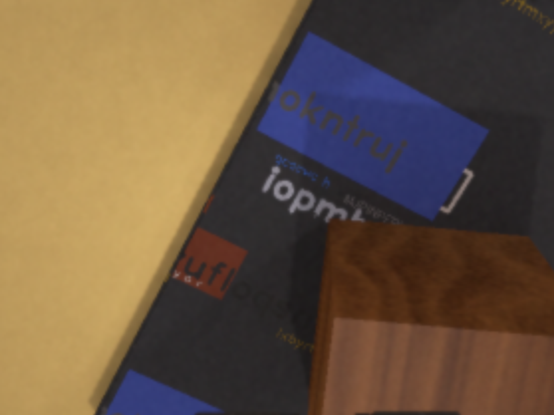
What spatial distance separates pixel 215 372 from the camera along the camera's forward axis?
20.9 centimetres

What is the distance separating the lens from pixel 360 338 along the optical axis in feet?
0.464

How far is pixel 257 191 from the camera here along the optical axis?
18.9cm

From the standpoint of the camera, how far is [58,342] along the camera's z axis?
0.716 feet

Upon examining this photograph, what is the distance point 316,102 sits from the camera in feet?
0.592

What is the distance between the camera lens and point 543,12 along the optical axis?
0.557ft

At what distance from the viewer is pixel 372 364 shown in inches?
5.65

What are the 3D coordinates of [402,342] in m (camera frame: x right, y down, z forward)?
(0.025, 0.026, 0.141)

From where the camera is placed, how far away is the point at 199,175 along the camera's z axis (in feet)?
0.651
